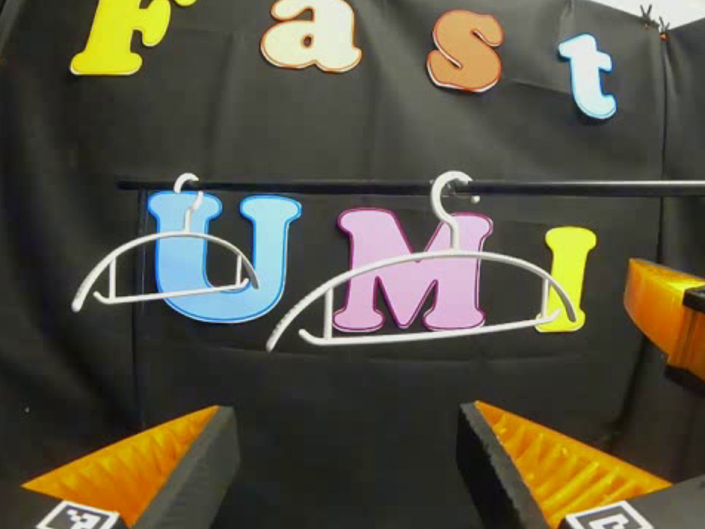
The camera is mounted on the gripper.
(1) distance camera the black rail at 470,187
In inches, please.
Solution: 17.4
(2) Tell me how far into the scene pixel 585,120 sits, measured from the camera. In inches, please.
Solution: 42.9
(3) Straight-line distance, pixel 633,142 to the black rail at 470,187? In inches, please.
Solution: 39.5
